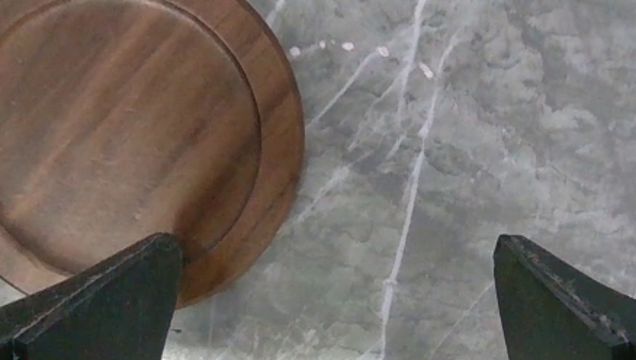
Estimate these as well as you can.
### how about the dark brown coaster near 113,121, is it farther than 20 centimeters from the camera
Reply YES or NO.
NO

